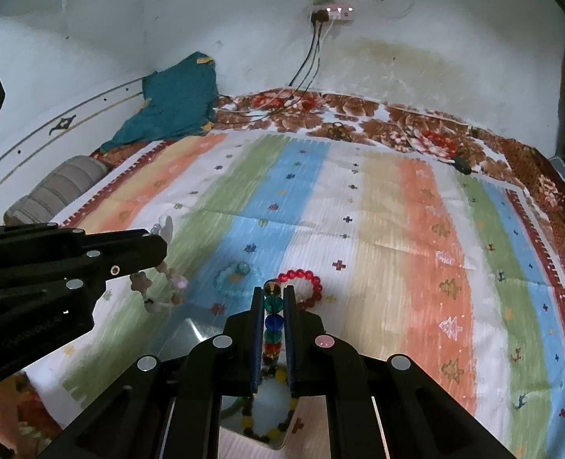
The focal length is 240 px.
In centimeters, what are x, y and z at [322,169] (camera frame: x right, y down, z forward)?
(9.7, -14.6, 57.1)

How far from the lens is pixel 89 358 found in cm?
22.4

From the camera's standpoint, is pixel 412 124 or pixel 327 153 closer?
pixel 327 153

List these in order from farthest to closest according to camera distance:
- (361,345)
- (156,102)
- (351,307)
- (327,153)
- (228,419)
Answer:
1. (156,102)
2. (327,153)
3. (351,307)
4. (361,345)
5. (228,419)

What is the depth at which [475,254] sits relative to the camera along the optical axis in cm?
35.7

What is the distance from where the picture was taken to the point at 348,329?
0.919 ft

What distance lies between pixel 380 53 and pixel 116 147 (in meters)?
1.087

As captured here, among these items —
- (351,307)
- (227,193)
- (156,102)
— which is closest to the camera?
(351,307)

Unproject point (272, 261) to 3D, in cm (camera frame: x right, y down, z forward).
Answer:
(-1.5, 4.8, 36.8)

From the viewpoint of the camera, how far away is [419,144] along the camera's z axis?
26.97 inches

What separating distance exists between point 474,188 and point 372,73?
0.589m

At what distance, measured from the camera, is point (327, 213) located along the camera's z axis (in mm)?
449

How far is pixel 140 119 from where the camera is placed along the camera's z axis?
78.9 centimetres

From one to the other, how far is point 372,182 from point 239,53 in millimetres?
865

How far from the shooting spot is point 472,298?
0.292m

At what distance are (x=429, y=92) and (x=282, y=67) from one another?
24.34 inches

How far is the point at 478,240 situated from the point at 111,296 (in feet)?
2.258

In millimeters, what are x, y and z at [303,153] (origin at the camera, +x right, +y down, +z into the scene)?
(56, -207, 638)

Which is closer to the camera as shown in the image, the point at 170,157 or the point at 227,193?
the point at 227,193

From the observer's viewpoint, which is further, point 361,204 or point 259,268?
point 361,204

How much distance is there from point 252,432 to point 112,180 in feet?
2.416

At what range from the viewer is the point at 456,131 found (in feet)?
2.330

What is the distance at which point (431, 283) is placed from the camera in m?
0.320
